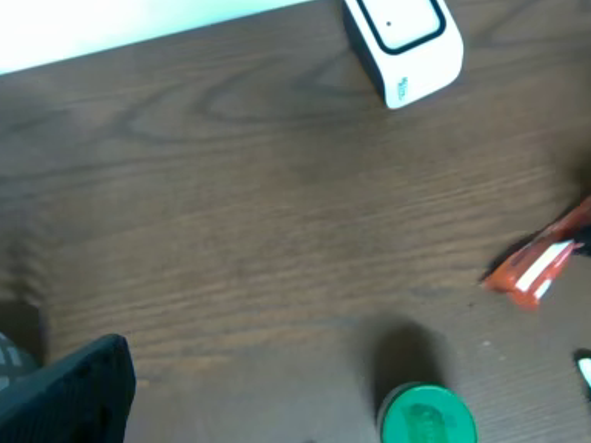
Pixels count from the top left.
Operator: Quick check: fingertips to the white barcode scanner near 405,36, along the approach axis, how far? Report lengths in inches. Return JSON.
Robot: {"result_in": 16.5}
Operator: Still short of the red snack packet near 528,271 after the jaws advance 20 inches straight ahead? Return JSON.
Robot: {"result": false}
Operator: left or right of the jaws: the red snack packet near 528,271
Return JSON.
Robot: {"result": "right"}
Operator: Gripper needs to go left or right to reach the white barcode scanner near 405,36? Return JSON.
Robot: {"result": "right"}
